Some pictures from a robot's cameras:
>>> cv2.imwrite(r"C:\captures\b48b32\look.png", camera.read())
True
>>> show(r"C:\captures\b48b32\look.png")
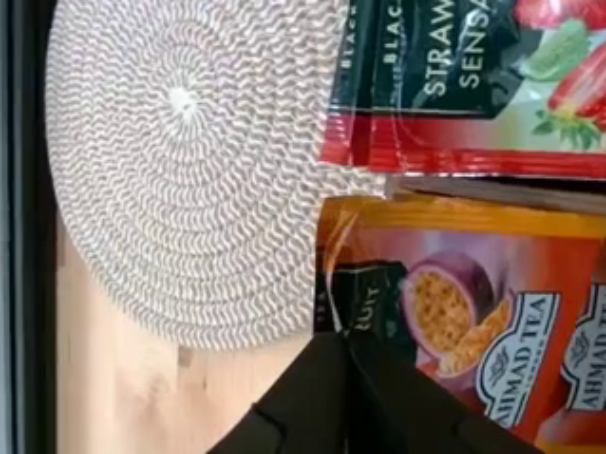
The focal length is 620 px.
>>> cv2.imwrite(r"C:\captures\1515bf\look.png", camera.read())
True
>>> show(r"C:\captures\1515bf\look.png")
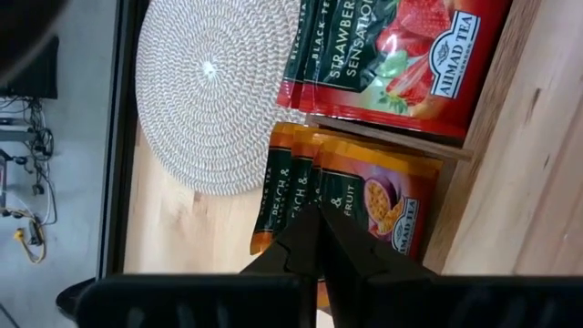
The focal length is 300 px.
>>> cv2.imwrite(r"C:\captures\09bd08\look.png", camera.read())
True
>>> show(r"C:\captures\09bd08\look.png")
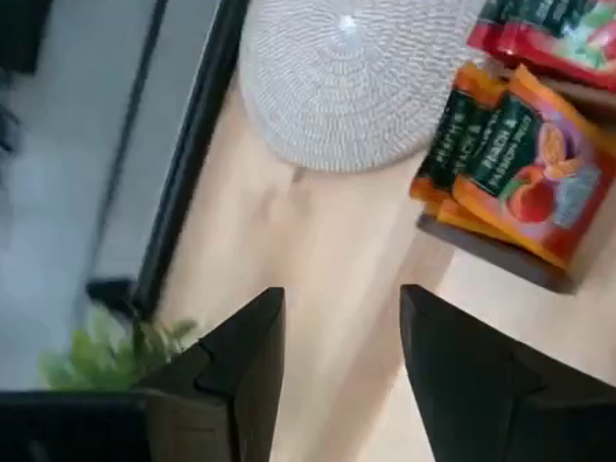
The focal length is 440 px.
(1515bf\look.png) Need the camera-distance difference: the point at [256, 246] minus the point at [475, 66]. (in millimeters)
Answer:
The additional distance from the camera to the point at [256, 246], beyond the point at [475, 66], is 25 mm.
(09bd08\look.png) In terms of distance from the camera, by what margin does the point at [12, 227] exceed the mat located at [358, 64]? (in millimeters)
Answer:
Compared with the mat located at [358, 64], the point at [12, 227] is farther from the lens by 2076 mm.
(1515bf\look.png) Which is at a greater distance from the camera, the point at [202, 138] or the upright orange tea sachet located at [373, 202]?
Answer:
Of the point at [202, 138] and the upright orange tea sachet located at [373, 202], the more remote from the camera is the point at [202, 138].
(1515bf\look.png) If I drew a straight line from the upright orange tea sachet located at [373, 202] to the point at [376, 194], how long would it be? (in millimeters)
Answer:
Taking depth into account, the upright orange tea sachet located at [373, 202] and the point at [376, 194] are 4 mm apart.
